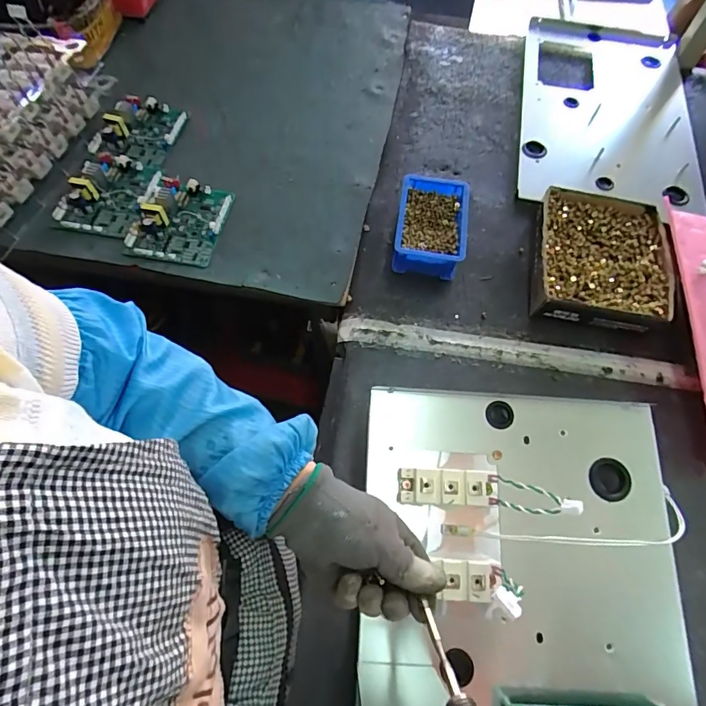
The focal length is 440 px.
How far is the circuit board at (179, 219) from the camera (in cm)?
65.4
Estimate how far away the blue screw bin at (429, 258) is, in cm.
64.5
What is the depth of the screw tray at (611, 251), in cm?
63.1
